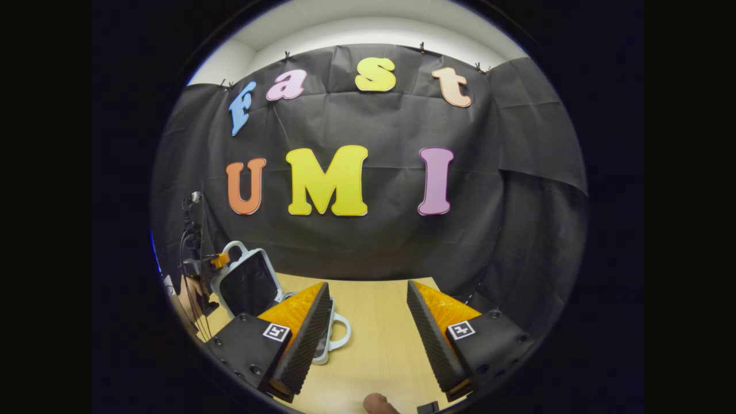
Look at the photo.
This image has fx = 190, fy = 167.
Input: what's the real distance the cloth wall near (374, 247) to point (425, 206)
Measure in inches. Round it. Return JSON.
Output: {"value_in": 12}
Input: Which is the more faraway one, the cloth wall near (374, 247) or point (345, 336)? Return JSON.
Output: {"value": "cloth wall near (374, 247)"}
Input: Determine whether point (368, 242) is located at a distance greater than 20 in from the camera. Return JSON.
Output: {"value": true}
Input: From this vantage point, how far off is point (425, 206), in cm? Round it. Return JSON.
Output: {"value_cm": 71}
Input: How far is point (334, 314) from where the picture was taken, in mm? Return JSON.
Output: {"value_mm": 553}
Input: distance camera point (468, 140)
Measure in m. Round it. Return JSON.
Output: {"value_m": 0.67}
